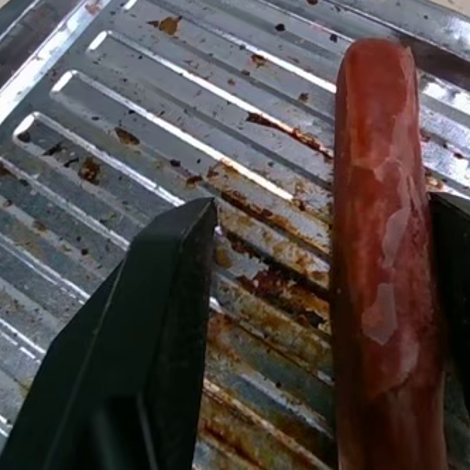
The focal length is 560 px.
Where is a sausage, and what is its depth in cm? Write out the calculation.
Position in the image: (384, 309)
Endpoints: (331, 276), (431, 271)
Size in the image = sqrt((431 - 331)**2 + (276 - 271)**2) = 100 px
Real size ~ 1.5 cm
Depth = focal length * real size / size in the image = 560 * 1.5 / 100 = 8.4 cm
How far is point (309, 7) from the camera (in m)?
0.13
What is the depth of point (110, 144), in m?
0.12
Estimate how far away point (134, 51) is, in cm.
13.2
